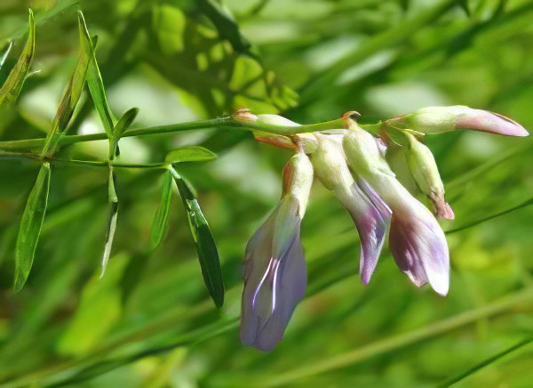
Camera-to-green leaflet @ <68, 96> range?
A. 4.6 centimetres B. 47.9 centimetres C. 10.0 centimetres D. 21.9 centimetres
C.
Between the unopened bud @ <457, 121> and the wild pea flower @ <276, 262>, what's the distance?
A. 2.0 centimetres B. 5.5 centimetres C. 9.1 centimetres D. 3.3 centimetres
A.
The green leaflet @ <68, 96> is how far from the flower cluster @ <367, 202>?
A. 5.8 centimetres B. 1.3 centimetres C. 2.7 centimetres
C.
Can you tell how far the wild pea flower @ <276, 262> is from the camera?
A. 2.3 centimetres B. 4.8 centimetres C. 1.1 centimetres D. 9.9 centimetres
D.
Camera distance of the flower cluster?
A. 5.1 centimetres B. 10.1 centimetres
B.
